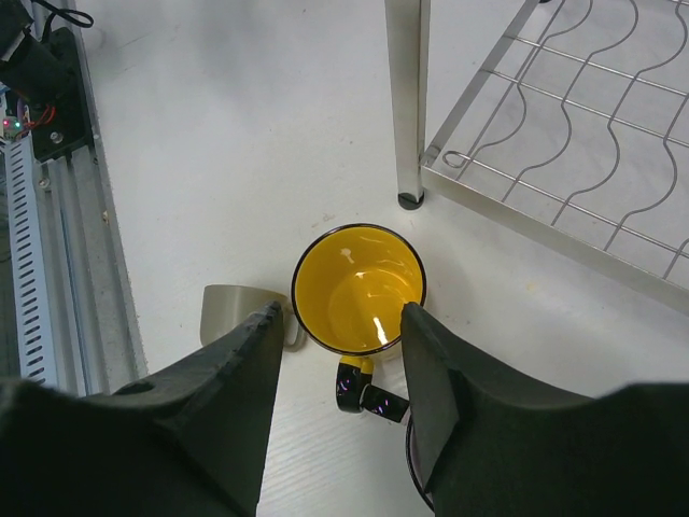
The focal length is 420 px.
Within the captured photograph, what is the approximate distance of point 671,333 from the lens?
302 mm

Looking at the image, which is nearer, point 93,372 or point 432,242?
point 432,242

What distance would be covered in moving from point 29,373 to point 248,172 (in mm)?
285

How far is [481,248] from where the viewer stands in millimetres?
350

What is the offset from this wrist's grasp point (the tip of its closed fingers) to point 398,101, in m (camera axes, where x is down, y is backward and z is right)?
(-0.114, -0.102, 0.033)

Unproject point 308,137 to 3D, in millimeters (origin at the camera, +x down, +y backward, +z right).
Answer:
(-125, -421, -38)

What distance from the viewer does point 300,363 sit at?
1.138 feet

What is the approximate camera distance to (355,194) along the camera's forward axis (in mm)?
389

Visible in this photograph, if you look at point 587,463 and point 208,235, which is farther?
point 208,235

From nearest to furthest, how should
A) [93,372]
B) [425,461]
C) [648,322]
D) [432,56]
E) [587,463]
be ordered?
[587,463]
[425,461]
[648,322]
[93,372]
[432,56]

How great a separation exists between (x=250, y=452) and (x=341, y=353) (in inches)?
6.55

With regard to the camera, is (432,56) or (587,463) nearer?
(587,463)

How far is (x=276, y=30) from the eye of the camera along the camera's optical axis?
47.9 centimetres

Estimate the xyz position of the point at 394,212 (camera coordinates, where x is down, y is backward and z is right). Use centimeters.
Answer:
(-4.4, -37.6, 4.3)

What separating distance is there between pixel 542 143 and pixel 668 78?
124mm

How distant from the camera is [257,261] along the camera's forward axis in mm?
387

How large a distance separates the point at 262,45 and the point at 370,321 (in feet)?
1.123

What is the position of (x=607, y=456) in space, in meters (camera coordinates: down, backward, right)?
(0.018, -0.039, 0.025)

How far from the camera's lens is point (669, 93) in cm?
36.1

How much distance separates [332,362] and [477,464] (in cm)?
28.3

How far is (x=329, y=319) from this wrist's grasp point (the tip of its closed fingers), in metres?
0.198

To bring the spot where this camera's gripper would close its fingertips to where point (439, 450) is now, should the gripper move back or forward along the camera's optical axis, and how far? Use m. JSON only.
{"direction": "back", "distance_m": 0.060}

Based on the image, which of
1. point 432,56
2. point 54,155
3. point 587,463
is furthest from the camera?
point 54,155

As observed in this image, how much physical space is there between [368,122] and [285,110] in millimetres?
92

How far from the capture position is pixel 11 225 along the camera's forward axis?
465 mm

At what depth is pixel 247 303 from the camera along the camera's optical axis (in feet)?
1.025

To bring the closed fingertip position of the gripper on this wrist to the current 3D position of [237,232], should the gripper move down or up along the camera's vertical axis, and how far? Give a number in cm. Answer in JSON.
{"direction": "up", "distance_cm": 4.6}
